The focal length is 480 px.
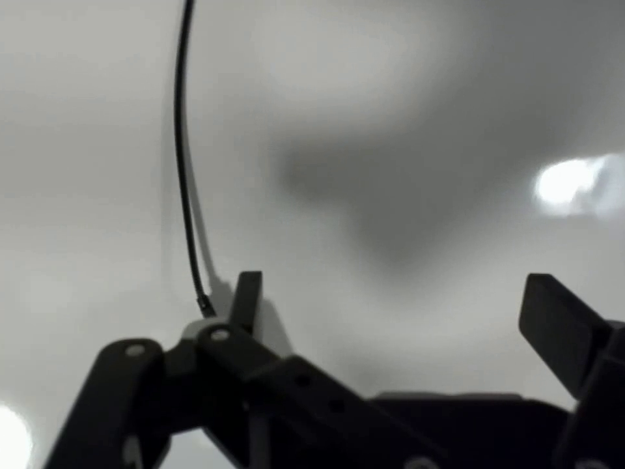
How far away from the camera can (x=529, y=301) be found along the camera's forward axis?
0.155m

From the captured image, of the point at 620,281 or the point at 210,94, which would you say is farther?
the point at 620,281

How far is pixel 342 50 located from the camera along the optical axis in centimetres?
26.6

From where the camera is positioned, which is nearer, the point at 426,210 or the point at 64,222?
the point at 64,222

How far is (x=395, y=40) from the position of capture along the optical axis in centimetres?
27.3

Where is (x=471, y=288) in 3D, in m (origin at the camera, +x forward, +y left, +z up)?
(0.286, -0.095, -0.033)

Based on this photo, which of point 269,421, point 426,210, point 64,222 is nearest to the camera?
point 269,421

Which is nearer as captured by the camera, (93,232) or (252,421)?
(252,421)

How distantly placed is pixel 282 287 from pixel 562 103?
0.686ft

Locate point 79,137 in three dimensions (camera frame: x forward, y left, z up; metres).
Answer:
(0.234, 0.114, 0.048)

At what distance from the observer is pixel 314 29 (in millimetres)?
261

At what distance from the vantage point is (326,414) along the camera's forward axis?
0.271ft

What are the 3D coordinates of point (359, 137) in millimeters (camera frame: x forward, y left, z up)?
(269, -26, 55)

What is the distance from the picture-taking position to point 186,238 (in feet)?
0.811

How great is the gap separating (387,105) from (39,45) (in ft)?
0.589

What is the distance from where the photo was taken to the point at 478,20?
28.5 cm

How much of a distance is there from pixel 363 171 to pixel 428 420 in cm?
19.3

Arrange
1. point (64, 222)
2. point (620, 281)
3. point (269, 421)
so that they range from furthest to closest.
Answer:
point (620, 281), point (64, 222), point (269, 421)

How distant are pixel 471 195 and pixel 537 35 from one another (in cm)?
10.8

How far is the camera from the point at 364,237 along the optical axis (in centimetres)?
27.0

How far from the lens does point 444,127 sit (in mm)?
281

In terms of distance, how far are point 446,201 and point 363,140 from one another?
6.1cm

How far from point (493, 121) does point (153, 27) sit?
198 mm
